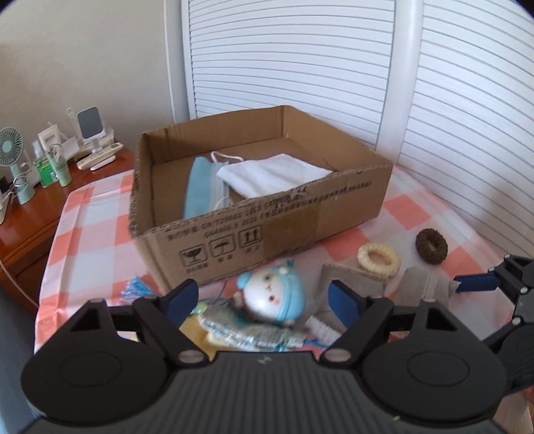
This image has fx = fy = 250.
**What's the distance to the blue mask from the camera position? Use centimetres. A rough figure will do.**
Depth: 27 cm.

**What's the distance to the blue-capped doll from the camera position? Use centimetres. A rough figure will do.**
Depth: 17 cm.

**Is the blue-capped doll's width under 8.4 cm? True or false?**
true

**Tell me the distance between the blue-capped doll @ <273, 294> and the blue mask @ <208, 193>. Use centimetres. A rough figure will do.**
That's roughly 15 cm.

